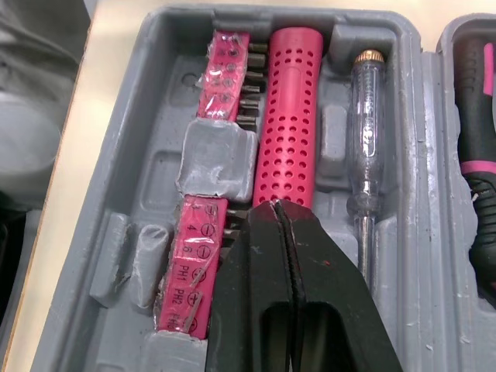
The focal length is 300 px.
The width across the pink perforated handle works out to 1.9 centimetres.
